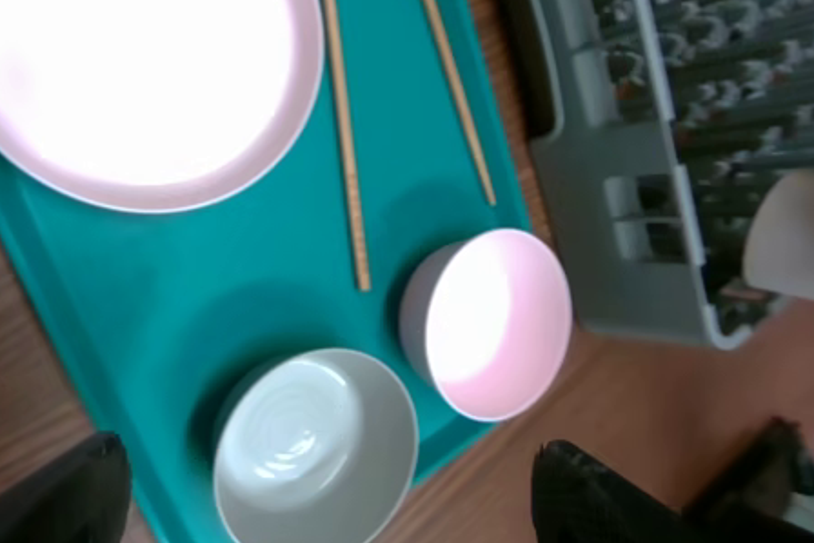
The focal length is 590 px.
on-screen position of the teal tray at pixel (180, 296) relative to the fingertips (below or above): Above.
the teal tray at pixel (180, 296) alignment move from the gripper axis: 0.08m to the left / 0.09m down.
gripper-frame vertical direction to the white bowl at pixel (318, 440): Down.
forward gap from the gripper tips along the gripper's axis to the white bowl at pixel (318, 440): 0.20m.
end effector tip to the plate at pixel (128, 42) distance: 0.27m.
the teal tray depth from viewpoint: 0.32m.
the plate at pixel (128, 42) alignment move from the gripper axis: 0.10m to the left / 0.04m up.
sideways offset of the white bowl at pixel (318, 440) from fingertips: 0.01m to the left.
